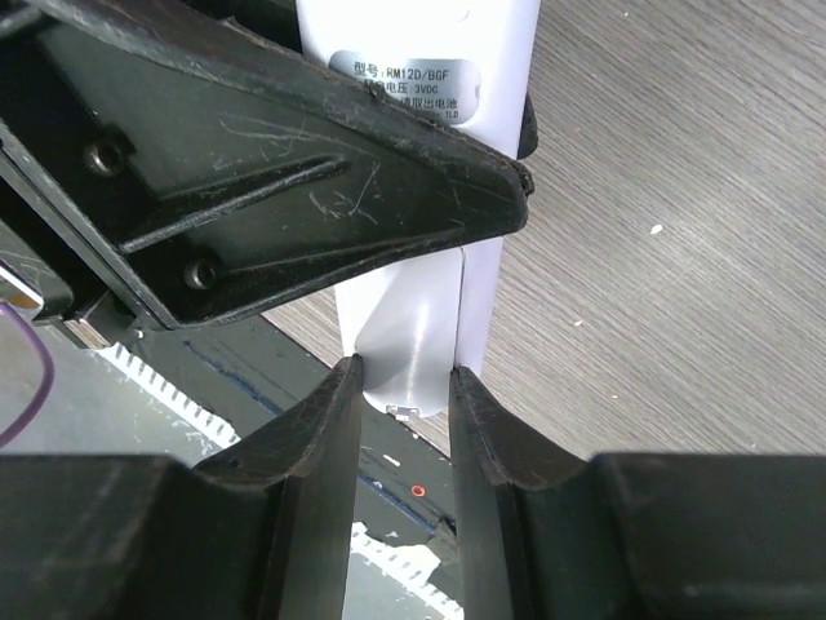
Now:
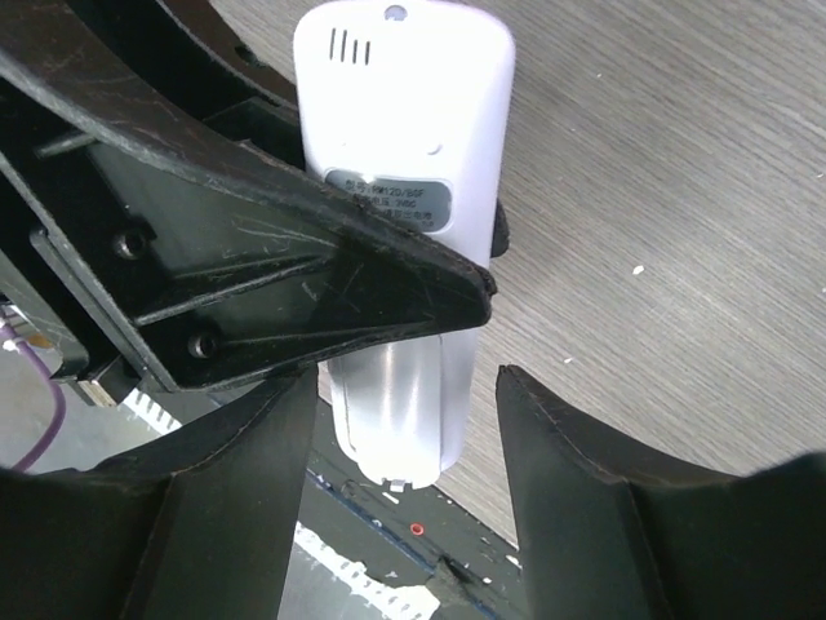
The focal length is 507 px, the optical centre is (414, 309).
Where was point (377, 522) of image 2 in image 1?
[378, 484]
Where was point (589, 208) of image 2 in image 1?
[607, 163]
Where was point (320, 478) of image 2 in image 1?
hidden
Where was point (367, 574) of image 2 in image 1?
[367, 533]
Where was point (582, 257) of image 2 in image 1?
[598, 215]
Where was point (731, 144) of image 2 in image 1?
[765, 92]
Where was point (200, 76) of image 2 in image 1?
out of view
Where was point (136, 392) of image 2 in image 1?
[126, 354]
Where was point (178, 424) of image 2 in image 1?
[172, 387]
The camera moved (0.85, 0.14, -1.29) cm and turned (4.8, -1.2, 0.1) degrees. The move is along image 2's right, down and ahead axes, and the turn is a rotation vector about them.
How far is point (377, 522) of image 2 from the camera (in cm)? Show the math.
In image 1: (378, 484)
Lens distortion: small
Without the rotation = (378, 484) rotated by (-4.8, 1.2, -0.1) degrees = (388, 533)
Parallax in x = 388 - 377 = 11 px
Pixels from centre = 388 - 414 = -26 px
Depth = (focal length * move right - pixels from centre * move ahead) / parallax = (507 * 0.85 - (-26) * (-1.29)) / 11 = (430.95 - 33.54) / 11 = 397.41 / 11 = 36.1 cm
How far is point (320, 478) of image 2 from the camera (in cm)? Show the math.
In image 1: hidden, so can't triangulate
Depth by eye: about 36.5 cm
